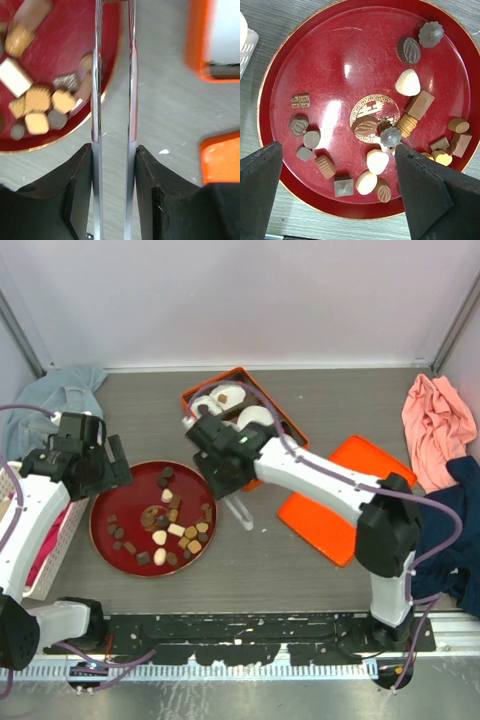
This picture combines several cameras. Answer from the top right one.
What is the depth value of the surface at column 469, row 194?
2.5 in

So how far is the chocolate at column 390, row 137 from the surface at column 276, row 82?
6.4 in

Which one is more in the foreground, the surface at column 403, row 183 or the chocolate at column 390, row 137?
The surface at column 403, row 183

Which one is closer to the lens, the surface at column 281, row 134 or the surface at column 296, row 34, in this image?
The surface at column 296, row 34

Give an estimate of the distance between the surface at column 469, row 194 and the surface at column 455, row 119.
11.0 in

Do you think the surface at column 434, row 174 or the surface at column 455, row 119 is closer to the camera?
The surface at column 434, row 174

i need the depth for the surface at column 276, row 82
10.2 in

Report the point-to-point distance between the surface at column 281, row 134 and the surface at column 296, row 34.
5.0 in

